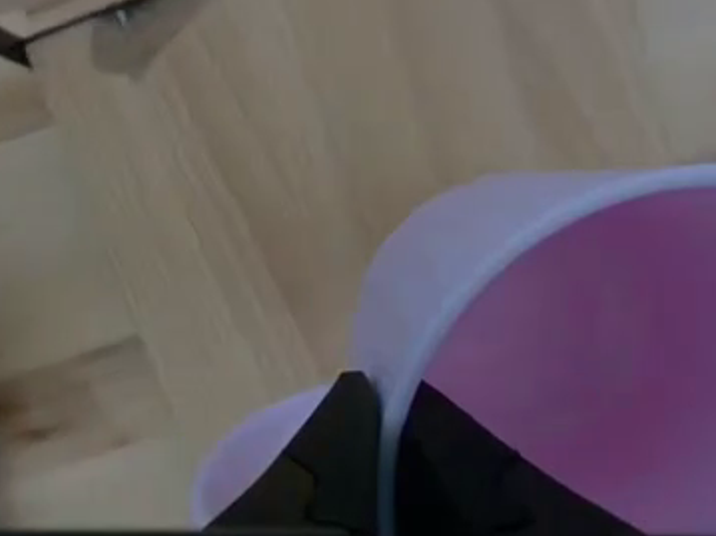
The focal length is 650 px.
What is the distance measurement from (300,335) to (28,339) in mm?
125

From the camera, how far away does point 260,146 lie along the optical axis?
22.4cm

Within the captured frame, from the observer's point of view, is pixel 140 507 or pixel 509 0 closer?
pixel 509 0

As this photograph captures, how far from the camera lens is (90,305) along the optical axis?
0.27 meters

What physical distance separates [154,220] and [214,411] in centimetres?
7.4

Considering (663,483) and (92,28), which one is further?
(92,28)

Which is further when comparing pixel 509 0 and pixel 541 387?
pixel 509 0

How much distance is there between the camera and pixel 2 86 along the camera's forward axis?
252mm

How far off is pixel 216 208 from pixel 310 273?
4.1cm

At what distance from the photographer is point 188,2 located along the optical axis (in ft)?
0.70

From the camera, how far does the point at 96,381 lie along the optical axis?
27.4cm

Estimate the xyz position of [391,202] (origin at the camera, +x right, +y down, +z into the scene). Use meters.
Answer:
(0.011, -0.023, 0.230)

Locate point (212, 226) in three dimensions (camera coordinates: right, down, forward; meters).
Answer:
(-0.052, -0.015, 0.228)

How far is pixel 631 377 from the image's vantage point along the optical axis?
0.15 metres

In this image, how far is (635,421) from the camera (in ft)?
0.49

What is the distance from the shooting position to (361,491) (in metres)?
0.07

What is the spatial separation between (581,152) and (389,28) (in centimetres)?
7.9
